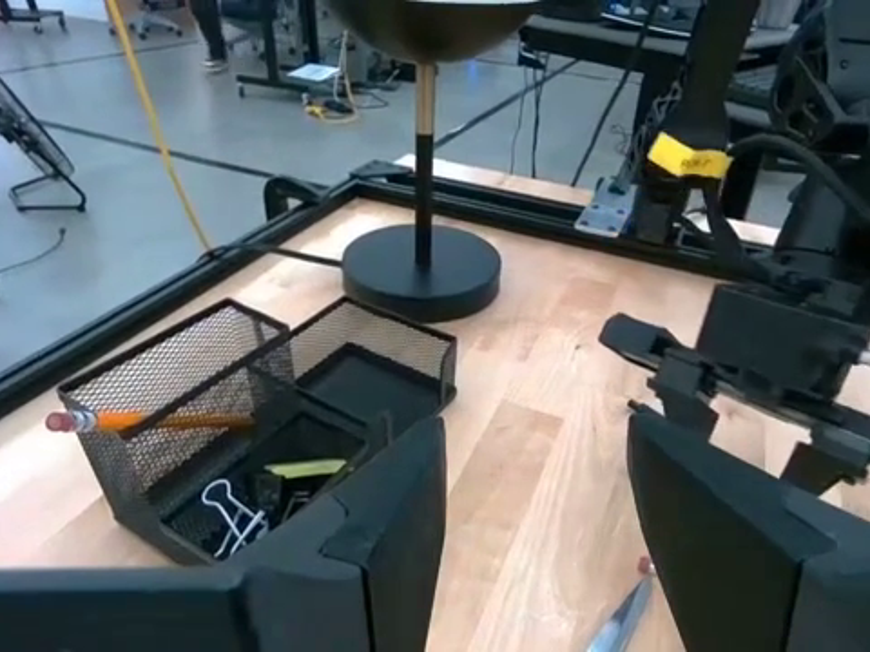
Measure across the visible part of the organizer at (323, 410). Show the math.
True span ~ 21.6 cm
Edges: (104, 492), (418, 326)
Span in pixels = sqrt((418 - 104)**2 + (492 - 326)**2) = 355 px
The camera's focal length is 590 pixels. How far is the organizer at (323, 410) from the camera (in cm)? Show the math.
Distance from the camera = focal length * true span / span in pixels = 590 * 21.6 / 355 = 35.9 cm
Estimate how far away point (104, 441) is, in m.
0.272
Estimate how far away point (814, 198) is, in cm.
28.3
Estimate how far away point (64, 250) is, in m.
2.364
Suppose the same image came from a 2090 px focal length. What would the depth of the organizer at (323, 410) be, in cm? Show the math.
Distance from the camera = focal length * true span / span in pixels = 2090 * 21.6 / 355 = 127.2 cm
